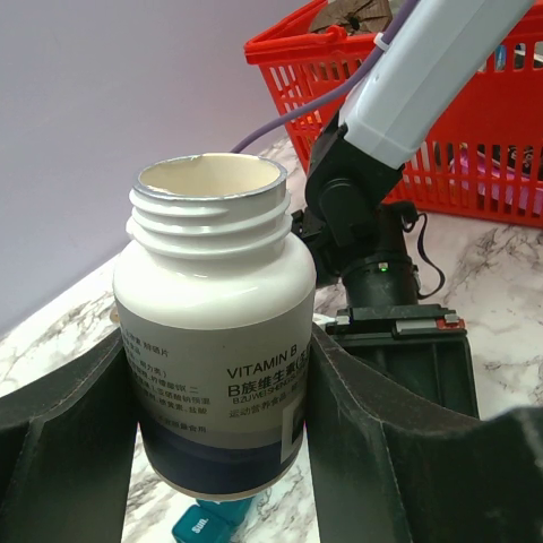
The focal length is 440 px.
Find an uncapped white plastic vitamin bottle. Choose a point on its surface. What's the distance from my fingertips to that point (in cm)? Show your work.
Where the fingertips would meet: pixel (223, 332), depth ≈ 14.9 cm
Uncapped white plastic vitamin bottle: pixel (213, 294), depth ≈ 9.0 cm
Ahead = object depth − fingertip depth = 9.0 − 14.9 = -5.9 cm
Right of the fingertips ≈ 0.0 cm
Down from the fingertips ≈ -1.5 cm
Distance = √(ahead² + right² + down²) = √((-5.9)² + 0.0² + (-1.5)²) = 6.1 cm
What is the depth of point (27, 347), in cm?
63.5
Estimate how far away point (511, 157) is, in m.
0.464
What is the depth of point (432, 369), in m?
0.311
